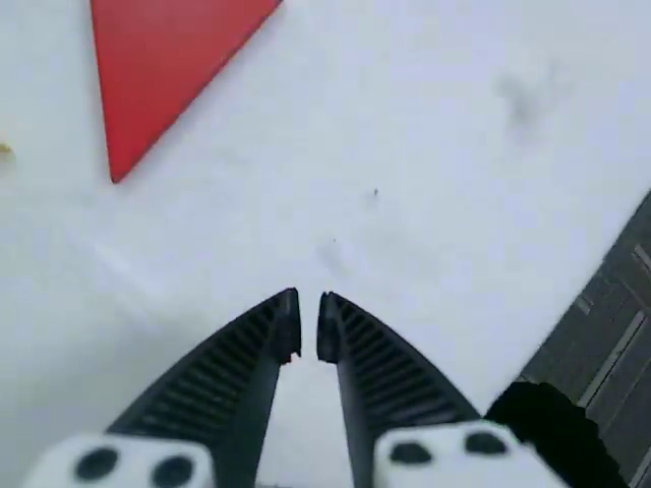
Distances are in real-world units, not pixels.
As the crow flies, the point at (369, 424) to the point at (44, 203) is 13.9 cm.
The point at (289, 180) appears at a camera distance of 17.7 cm.
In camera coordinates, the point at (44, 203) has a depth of 15.9 cm.
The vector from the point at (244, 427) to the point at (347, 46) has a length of 15.0 cm.
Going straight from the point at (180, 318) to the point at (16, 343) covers 5.3 cm.
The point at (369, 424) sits 8.3 cm from the camera.
